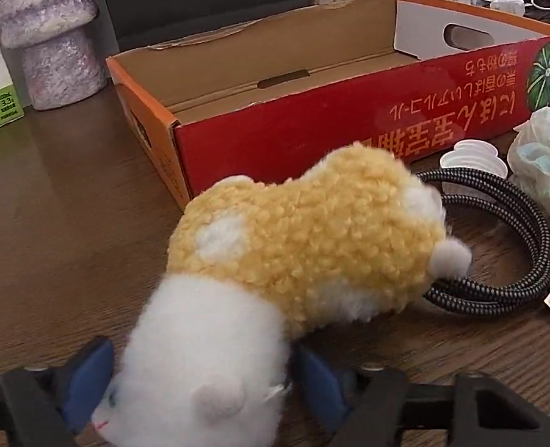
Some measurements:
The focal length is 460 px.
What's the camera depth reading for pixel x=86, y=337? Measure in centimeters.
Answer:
19.6 centimetres
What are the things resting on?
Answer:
They are on a dark brown wooden table.
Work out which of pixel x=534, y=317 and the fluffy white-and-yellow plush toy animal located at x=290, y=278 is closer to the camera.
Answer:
the fluffy white-and-yellow plush toy animal located at x=290, y=278
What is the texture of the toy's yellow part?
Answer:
Curly and fleecy
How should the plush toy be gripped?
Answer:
Gently, around its soft body
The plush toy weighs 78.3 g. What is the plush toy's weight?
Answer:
78.3 g
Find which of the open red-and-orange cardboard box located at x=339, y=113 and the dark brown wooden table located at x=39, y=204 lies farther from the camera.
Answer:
the dark brown wooden table
